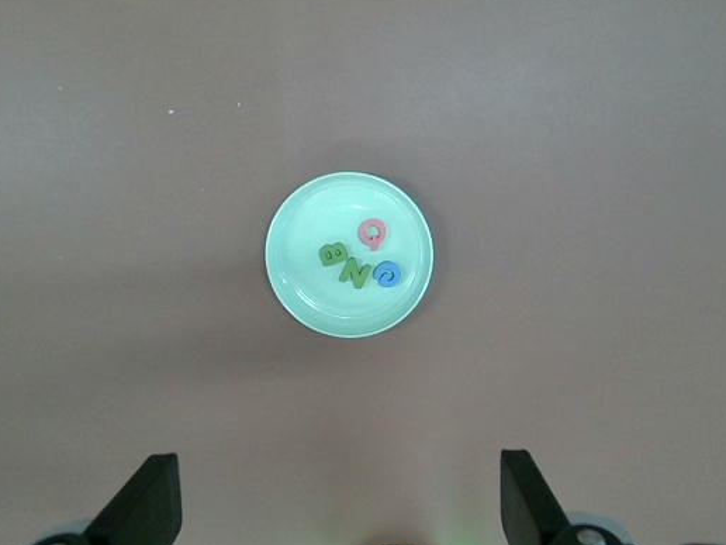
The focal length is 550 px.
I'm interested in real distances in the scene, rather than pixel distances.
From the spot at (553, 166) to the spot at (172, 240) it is 47.1 centimetres.
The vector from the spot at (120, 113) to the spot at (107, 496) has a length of 50.8 centimetres.
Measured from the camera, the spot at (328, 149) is 64.6 centimetres away.
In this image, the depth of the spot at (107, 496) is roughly 74.9 centimetres.
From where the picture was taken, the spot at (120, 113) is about 64.8 centimetres away.
